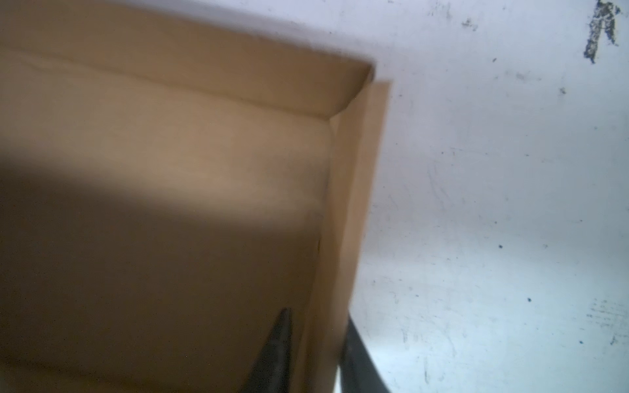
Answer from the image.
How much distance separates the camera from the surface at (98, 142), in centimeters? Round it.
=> I'd estimate 13 centimeters.
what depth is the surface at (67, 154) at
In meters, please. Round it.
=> I'd estimate 0.13 meters.
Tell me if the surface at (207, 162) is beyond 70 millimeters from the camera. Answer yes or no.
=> Yes
